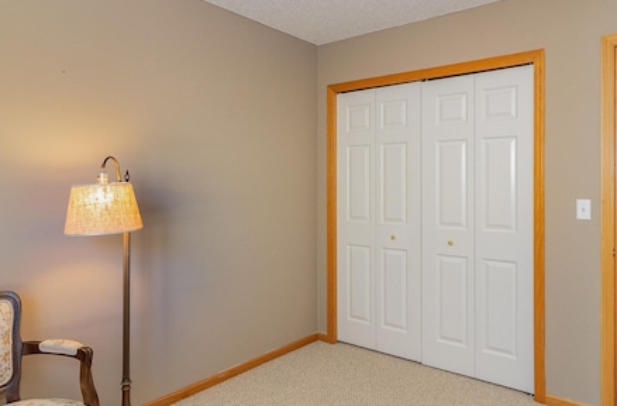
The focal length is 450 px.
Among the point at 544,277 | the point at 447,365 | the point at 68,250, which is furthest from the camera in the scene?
the point at 447,365

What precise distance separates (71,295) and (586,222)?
292cm

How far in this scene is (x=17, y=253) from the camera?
7.14 ft

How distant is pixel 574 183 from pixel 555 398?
131cm

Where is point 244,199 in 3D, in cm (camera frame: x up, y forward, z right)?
(3, 330, -47)

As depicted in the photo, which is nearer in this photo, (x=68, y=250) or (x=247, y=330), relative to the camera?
(x=68, y=250)

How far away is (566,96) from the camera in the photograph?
2662 millimetres

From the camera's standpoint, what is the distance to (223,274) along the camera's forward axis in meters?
3.17

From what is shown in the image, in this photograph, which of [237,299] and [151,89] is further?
[237,299]

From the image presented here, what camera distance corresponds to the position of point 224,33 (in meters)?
3.08

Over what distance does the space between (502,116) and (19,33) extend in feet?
9.28

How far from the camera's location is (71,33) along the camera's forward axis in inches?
90.9

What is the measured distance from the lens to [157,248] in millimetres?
2755

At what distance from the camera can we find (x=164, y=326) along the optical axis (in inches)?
111

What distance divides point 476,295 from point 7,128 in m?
2.97

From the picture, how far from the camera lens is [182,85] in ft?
9.32

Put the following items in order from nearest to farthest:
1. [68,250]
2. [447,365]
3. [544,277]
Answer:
[68,250] < [544,277] < [447,365]

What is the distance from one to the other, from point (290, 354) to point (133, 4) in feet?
9.02

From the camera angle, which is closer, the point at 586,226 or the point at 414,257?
the point at 586,226

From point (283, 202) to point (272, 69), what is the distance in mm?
1058

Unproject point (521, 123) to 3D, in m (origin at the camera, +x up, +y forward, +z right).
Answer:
(0.53, 2.88, 1.41)

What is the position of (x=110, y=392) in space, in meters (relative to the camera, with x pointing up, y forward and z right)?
(-1.04, 2.58, -1.09)

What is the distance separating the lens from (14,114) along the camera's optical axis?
2136 mm
